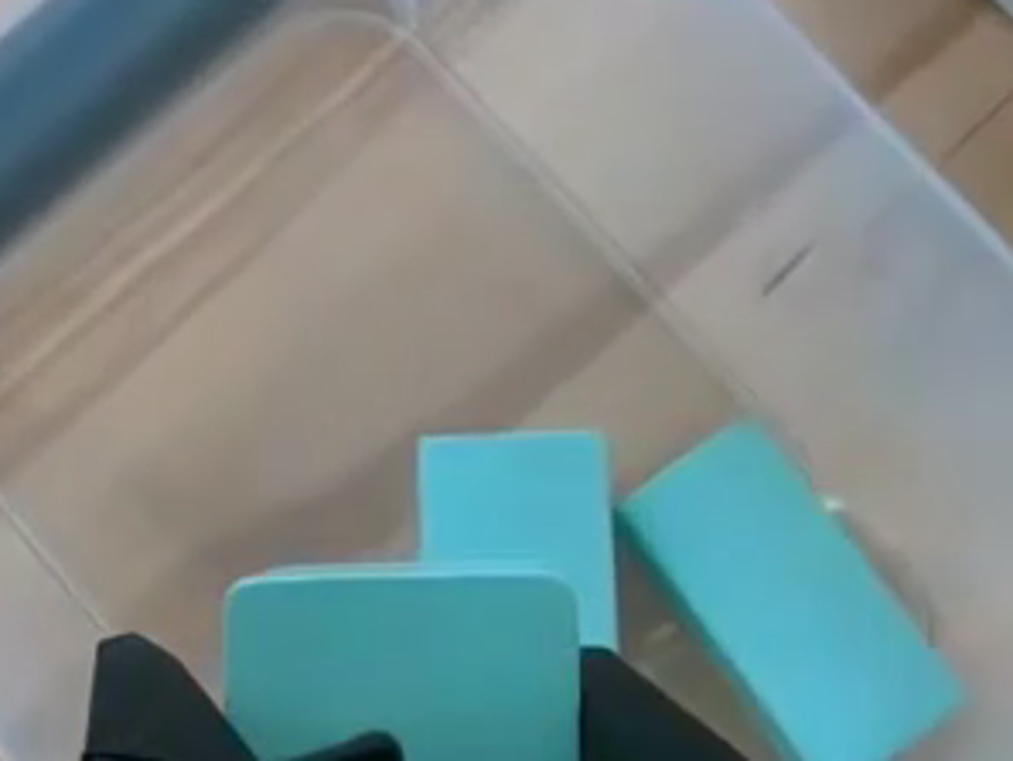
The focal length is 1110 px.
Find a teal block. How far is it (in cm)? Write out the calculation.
Pixel: (782, 595)
Edges: (679, 458), (900, 753)
Size in the image = sqrt((900 - 679)^2 + (753 - 458)^2) = 369 px
Physical size ≈ 6.0 cm
Depth = focal length * physical size / size in the image = 1110 * 6.0 / 369 = 18.0 cm
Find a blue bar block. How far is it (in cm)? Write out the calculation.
Pixel: (509, 489)
Edges: (421, 540), (612, 540)
Size in the image = 612 - 421 = 191 px
Physical size ≈ 3.0 cm
Depth = focal length * physical size / size in the image = 1110 * 3.0 / 191 = 17.4 cm
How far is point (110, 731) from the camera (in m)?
0.079
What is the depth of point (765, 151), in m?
0.211
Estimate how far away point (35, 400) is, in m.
0.214
